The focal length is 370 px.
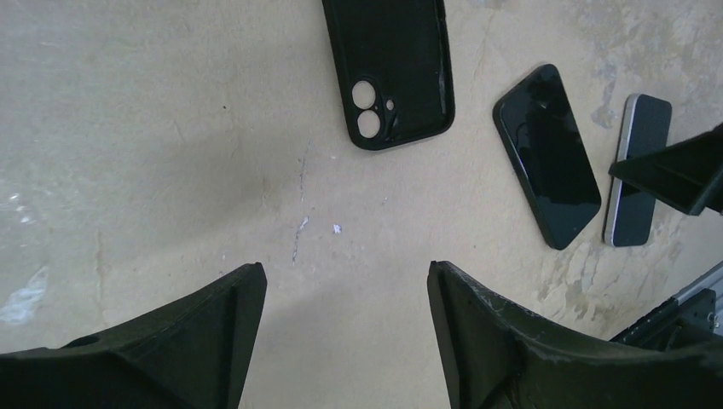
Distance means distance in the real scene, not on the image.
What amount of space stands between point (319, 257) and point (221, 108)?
0.102 metres

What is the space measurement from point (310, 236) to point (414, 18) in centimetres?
14.8

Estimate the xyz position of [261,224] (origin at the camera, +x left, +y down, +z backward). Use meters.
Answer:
(0.060, 0.009, -0.208)

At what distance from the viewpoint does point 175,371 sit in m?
0.078

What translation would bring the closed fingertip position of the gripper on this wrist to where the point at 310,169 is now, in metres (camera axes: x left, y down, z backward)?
(0.025, -0.048, -0.067)

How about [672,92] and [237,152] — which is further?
[672,92]

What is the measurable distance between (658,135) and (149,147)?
437 millimetres

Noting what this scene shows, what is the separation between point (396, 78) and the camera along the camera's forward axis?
225mm

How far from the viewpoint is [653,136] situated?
356mm

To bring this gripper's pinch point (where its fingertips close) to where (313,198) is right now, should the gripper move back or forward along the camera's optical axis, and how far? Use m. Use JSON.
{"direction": "forward", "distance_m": 0.071}

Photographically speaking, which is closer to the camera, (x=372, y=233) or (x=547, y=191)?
(x=372, y=233)

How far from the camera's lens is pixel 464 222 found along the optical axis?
0.275 metres

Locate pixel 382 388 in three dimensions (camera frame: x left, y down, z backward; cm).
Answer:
(-1.1, 13.3, -26.8)

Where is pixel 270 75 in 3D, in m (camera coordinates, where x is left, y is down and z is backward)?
(0.052, -0.071, -0.196)

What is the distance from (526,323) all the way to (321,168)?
15.7cm

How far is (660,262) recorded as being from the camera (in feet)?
1.373

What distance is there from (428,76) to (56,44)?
19.0 centimetres

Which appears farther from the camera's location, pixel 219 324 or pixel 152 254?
pixel 152 254

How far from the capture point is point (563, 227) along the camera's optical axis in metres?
0.314

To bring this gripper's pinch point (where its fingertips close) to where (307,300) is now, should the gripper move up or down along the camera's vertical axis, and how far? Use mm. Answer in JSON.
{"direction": "down", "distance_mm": 33}

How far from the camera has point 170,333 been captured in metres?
0.078

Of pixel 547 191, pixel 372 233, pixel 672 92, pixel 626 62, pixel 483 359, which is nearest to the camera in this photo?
pixel 483 359

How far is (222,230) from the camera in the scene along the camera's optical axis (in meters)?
0.199

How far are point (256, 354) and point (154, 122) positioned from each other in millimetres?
141

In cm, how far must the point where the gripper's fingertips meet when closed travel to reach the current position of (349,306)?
10.3

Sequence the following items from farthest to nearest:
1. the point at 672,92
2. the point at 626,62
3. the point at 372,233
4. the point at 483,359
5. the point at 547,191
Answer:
the point at 672,92 → the point at 626,62 → the point at 547,191 → the point at 372,233 → the point at 483,359

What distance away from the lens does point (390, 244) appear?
0.249 meters
